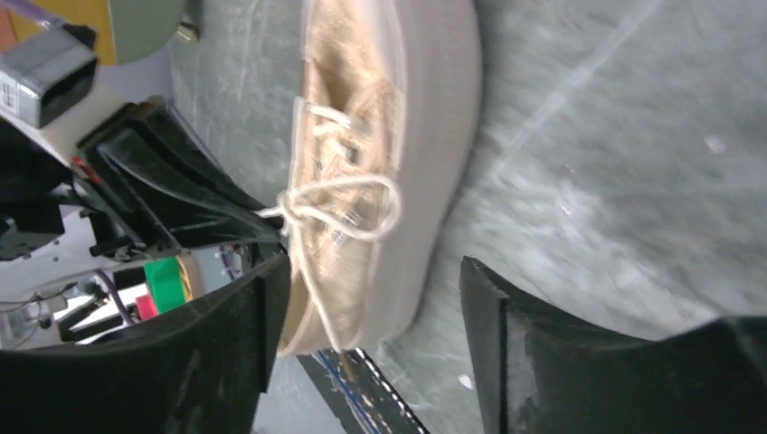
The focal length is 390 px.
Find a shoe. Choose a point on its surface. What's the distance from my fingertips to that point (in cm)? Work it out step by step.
Where the fingertips would meet: pixel (375, 264), depth ≈ 14.9 cm
Shoe: pixel (384, 121), depth ≈ 17.8 cm
Ahead = object depth - fingertip depth = 17.8 - 14.9 = 2.9 cm
Right of the fingertips ≈ 0.3 cm
Down from the fingertips ≈ -6.1 cm
Straight-line distance = sqrt(ahead^2 + right^2 + down^2) = sqrt(2.9^2 + 0.3^2 + (-6.1)^2) = 6.8 cm
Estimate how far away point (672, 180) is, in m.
0.14
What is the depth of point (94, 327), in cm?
128.3
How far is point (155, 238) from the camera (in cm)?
29.2
